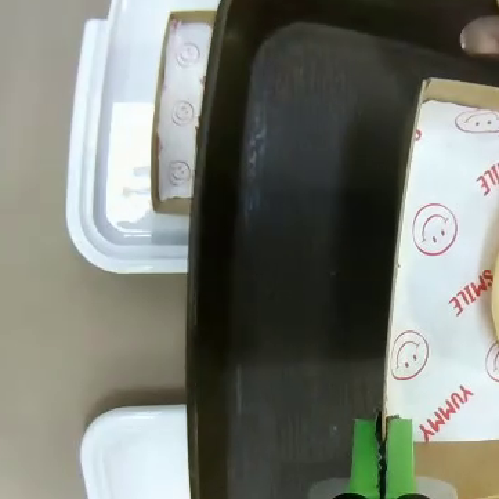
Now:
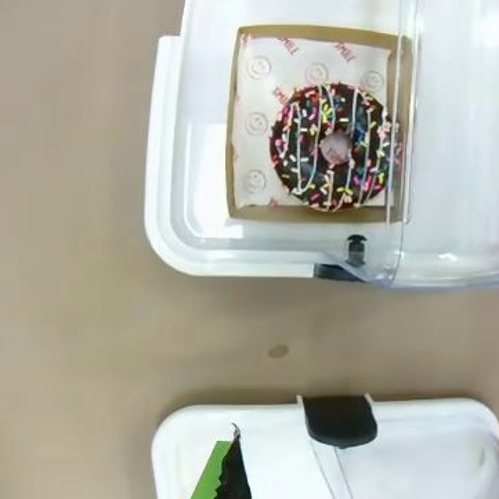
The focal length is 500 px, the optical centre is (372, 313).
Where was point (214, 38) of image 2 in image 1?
[142, 23]
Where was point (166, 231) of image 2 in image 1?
[87, 223]
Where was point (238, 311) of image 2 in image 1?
[162, 308]
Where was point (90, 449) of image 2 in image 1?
[18, 456]
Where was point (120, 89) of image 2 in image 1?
[43, 76]
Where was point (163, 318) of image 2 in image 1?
[86, 317]
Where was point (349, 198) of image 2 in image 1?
hidden
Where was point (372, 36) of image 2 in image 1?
hidden
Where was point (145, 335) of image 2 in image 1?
[68, 335]
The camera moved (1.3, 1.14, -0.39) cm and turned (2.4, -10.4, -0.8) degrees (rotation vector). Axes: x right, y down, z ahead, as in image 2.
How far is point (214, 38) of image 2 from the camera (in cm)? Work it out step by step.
Same point in image 1: (142, 23)
Lens distortion: too large to triangulate
Depth by eye ≈ 32.8 cm
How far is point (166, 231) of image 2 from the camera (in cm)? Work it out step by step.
Same point in image 1: (87, 223)
Lens distortion: too large to triangulate
Depth by eye ≈ 34.0 cm
